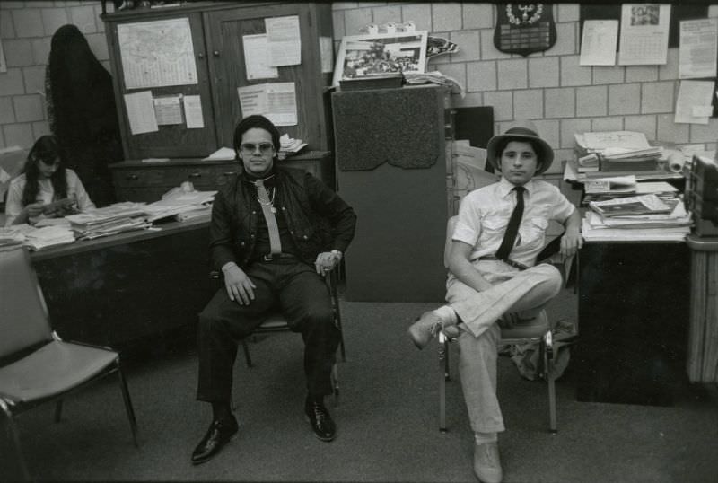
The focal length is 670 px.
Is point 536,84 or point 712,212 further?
point 536,84

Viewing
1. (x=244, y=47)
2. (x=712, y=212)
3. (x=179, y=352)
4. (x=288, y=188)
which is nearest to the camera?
(x=712, y=212)

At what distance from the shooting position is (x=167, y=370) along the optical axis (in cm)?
319

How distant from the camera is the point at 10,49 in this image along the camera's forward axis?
4.61 meters

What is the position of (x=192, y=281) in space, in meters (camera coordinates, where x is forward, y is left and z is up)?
(3.09, 0.77, -0.18)

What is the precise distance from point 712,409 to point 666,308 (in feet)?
1.38

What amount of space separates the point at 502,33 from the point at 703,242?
221 cm

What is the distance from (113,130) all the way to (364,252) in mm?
2035

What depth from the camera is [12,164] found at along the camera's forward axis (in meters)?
4.46

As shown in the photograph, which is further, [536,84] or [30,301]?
[536,84]

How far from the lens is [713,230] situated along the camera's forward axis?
231 cm

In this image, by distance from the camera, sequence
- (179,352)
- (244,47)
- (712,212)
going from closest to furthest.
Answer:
1. (712,212)
2. (179,352)
3. (244,47)

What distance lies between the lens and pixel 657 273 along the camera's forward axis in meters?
2.46

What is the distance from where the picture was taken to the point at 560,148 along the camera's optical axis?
13.7ft

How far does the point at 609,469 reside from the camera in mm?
2158

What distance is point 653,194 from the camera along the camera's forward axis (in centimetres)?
266

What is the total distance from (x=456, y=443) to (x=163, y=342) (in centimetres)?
177

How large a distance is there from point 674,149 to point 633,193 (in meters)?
1.31

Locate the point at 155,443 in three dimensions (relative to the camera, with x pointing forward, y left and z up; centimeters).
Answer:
(228, 69, -69)

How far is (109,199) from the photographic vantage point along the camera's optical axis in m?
4.60

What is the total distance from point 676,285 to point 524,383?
76cm

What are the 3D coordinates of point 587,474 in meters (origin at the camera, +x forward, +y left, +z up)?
(2.14, -0.73, -0.75)
